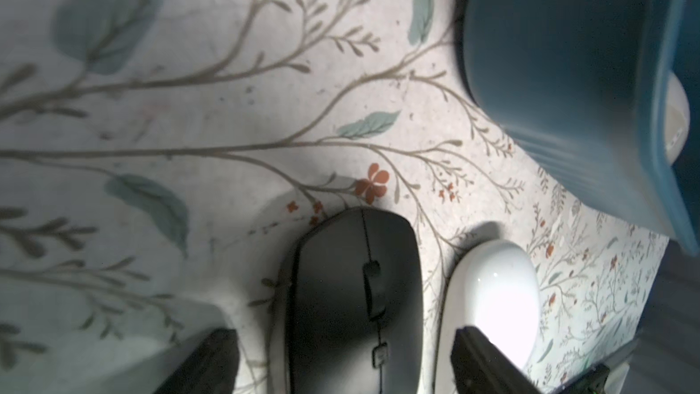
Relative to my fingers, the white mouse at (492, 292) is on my right.
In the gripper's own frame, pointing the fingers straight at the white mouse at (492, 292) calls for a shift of 7.1 cm to the right and 2.2 cm down.
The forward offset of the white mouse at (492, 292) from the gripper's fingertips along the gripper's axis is 3.9 cm.
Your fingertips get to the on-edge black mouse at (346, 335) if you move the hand 0.2 cm to the right, 0.6 cm up and 0.2 cm back.
